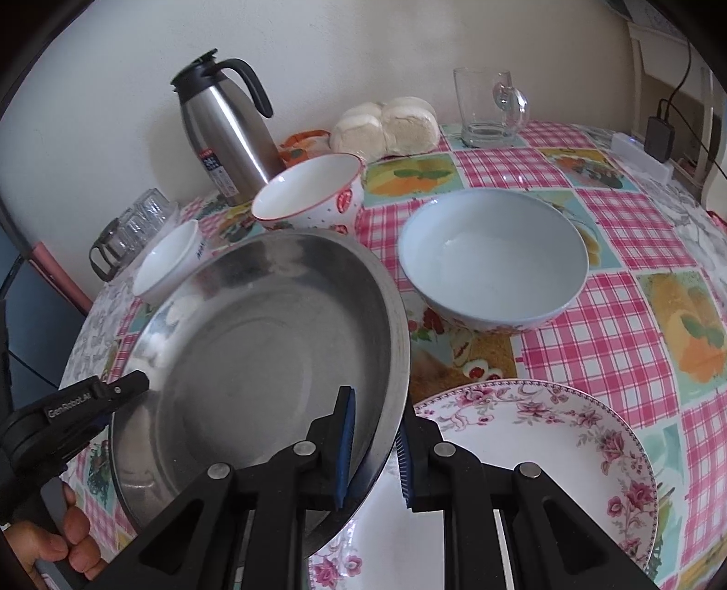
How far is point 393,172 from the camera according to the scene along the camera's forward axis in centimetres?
33.1

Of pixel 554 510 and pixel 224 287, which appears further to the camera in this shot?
pixel 224 287

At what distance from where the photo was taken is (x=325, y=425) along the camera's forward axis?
0.293 feet

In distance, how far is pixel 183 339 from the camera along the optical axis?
0.204 m

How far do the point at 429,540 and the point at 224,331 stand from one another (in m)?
0.201

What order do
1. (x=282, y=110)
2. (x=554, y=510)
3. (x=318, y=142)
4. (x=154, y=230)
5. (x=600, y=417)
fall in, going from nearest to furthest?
(x=554, y=510)
(x=600, y=417)
(x=318, y=142)
(x=282, y=110)
(x=154, y=230)

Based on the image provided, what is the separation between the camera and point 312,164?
0.928 feet

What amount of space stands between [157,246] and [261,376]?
0.283 meters

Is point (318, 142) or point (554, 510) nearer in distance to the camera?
point (554, 510)

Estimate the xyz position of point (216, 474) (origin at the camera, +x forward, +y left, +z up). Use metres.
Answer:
(0.059, 0.041, -0.048)

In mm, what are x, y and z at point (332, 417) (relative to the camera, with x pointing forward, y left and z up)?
(92, 11, -43)

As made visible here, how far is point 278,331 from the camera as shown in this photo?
186 millimetres

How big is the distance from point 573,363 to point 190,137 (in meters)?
0.551

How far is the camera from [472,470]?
2.39 inches

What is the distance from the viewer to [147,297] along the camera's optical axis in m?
0.246

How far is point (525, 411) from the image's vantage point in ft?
0.390

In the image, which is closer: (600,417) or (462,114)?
(600,417)

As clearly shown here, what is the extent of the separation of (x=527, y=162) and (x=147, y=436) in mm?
483

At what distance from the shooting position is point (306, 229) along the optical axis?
196 millimetres

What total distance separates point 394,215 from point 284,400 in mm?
202

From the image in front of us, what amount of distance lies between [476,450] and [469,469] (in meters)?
0.075

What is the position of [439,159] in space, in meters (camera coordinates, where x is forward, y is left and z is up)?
(0.329, -0.097, 0.179)

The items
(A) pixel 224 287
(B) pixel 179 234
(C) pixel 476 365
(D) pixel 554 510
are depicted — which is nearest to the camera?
(D) pixel 554 510
